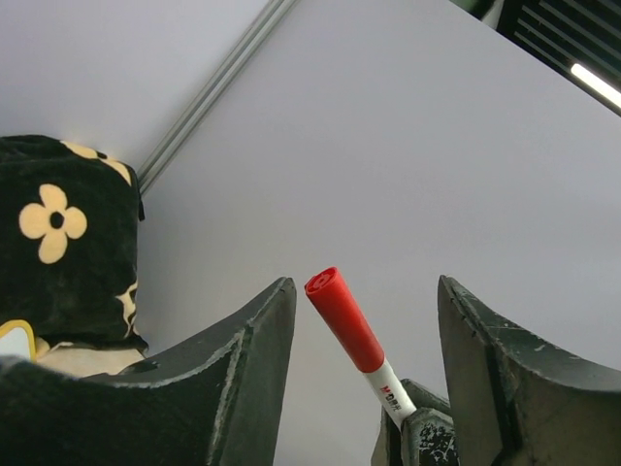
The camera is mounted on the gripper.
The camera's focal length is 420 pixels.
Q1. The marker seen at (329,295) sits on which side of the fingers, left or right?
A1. left

